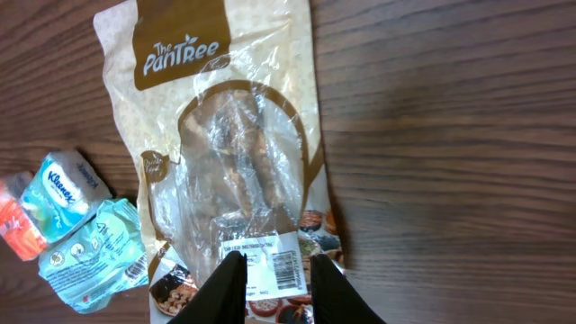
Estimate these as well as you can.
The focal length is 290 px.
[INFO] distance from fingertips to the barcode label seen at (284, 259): 3 inches
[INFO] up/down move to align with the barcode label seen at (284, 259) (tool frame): down: 2 inches
